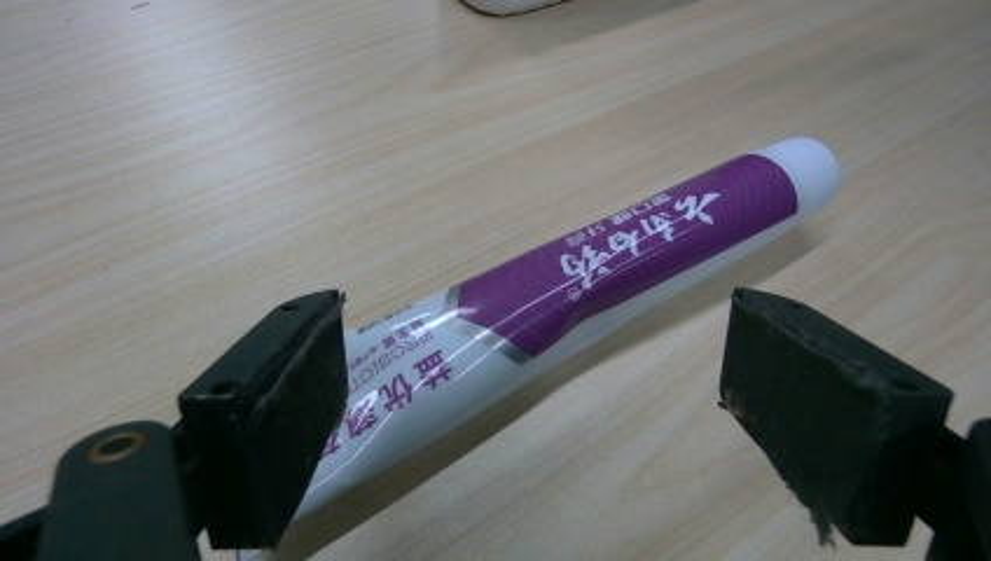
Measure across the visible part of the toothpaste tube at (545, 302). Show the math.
True size ≈ 2.9 cm
Edges: (520, 259), (574, 351)
Size in pixels = √((574 − 520)² + (351 − 259)²) = 107 px
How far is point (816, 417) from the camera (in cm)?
7.2
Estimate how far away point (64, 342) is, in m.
0.143
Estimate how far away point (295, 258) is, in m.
0.165
